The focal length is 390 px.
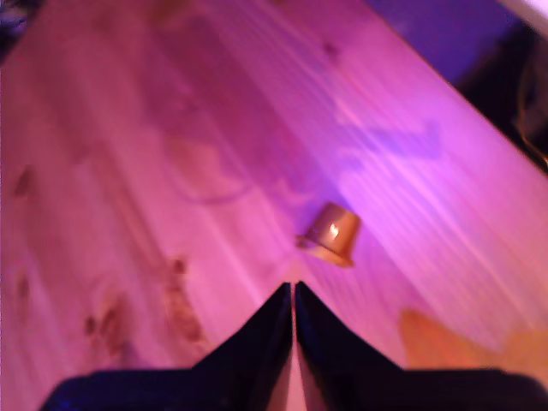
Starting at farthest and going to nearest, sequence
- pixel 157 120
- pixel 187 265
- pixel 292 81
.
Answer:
pixel 157 120
pixel 187 265
pixel 292 81

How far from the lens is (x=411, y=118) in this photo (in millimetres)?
228

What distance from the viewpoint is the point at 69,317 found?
0.346 meters

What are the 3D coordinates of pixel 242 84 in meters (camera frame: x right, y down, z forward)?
(-0.025, -0.092, 0.285)

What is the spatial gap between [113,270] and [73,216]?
0.073 meters

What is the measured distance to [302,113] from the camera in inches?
10.27

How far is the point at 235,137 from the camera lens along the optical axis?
284 mm

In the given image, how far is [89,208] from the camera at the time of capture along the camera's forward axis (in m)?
0.348

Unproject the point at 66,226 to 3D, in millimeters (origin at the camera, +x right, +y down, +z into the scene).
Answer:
(-195, 16, 360)

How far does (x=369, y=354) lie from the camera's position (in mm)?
81

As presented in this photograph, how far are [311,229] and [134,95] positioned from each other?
0.663ft

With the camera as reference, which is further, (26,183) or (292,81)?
(26,183)

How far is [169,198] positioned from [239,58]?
120mm

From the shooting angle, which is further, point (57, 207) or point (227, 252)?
point (57, 207)

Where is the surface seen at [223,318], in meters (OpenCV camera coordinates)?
(-0.037, 0.078, 0.274)

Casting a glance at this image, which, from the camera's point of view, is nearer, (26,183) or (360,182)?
(360,182)

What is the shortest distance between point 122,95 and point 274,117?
0.156m

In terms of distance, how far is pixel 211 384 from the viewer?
5.4 centimetres

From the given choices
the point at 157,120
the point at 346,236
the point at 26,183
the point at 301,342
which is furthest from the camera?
the point at 26,183

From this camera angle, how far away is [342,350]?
8.2 cm

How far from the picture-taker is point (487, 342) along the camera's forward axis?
7.88 inches

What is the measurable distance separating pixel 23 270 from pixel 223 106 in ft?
0.878

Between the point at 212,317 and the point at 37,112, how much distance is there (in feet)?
0.957
